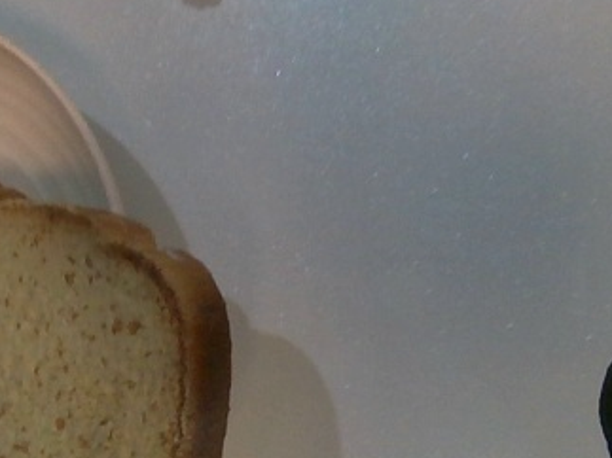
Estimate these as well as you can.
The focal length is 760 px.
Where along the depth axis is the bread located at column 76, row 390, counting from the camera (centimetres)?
Roughly 20.3 centimetres
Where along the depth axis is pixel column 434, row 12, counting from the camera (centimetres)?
Roughly 25.0 centimetres
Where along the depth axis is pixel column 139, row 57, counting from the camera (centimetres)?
Roughly 27.4 centimetres
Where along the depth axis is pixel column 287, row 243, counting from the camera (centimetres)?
Roughly 25.5 centimetres
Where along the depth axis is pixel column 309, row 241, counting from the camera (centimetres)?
Roughly 25.3 centimetres
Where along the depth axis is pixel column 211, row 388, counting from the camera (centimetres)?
Roughly 18.6 centimetres
